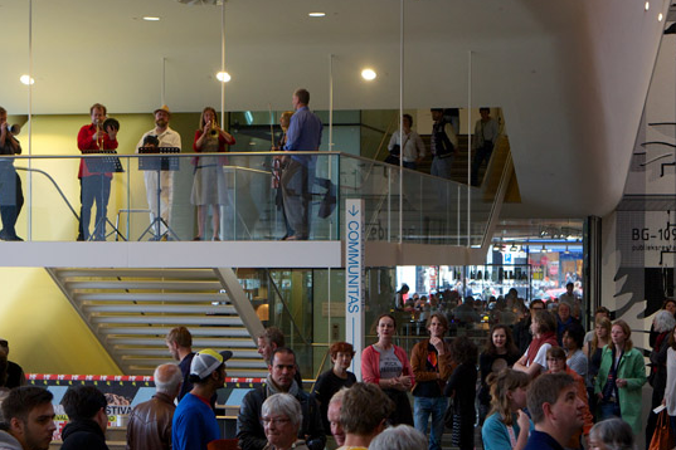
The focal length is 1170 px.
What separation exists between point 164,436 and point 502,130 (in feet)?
56.0

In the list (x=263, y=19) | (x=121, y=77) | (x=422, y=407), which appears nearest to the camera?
(x=422, y=407)

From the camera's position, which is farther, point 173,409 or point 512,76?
point 512,76

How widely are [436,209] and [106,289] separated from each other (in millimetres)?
5128

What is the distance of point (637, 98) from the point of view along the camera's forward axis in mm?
25312

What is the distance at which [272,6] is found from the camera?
15571mm

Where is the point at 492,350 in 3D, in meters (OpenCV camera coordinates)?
(1.75, 1.42, 13.18)

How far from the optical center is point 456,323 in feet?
81.6

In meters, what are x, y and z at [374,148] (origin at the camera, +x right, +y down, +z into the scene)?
(0.76, -1.56, 24.23)

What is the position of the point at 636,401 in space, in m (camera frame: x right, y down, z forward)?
(3.41, 2.02, 13.15)

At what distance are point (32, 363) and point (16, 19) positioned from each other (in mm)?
5513

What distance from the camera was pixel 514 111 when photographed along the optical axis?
19794 mm

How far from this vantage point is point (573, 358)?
484 inches

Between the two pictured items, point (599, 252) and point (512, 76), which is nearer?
point (512, 76)

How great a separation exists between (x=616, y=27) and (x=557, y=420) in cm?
1543

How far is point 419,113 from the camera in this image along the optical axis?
25.7 m

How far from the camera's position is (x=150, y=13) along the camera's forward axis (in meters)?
16.0

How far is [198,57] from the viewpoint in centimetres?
1886

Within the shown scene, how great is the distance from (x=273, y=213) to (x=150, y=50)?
542 centimetres

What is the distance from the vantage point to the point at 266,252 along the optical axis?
14064mm

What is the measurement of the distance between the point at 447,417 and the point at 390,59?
25.3 feet

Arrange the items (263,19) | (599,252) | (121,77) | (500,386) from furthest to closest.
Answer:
(599,252), (121,77), (263,19), (500,386)
